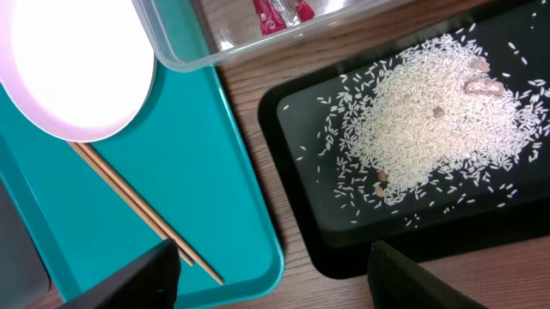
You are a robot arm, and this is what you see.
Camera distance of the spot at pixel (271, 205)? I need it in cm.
29.8 cm from the camera.
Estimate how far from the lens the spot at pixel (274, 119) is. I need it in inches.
Looks like 10.8 in.
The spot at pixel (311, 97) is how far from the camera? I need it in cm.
26.5 cm, roughly.
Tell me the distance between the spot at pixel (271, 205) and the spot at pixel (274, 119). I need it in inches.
My estimate is 3.6 in.
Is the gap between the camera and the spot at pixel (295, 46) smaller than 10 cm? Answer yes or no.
no
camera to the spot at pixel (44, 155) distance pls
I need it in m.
Its depth is about 0.333 m.
